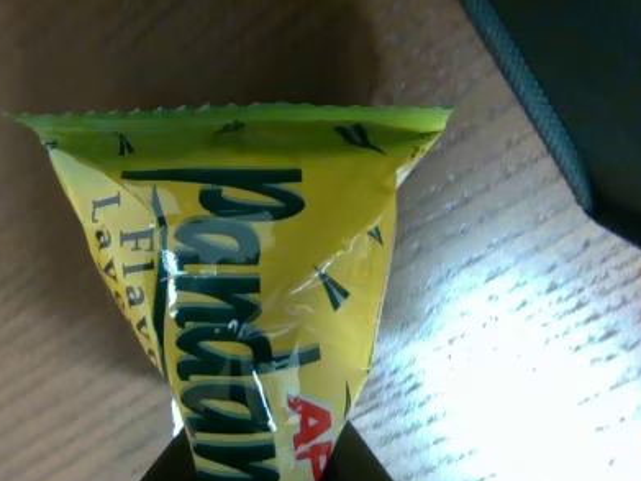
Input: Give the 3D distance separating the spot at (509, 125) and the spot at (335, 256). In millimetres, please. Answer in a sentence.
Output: The spot at (335, 256) lies at a distance from the spot at (509, 125) of about 44 millimetres.
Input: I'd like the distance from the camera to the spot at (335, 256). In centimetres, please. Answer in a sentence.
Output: Relative to the camera, the spot at (335, 256) sits at a depth of 6.5 centimetres.
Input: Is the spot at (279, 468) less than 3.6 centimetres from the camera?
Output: no
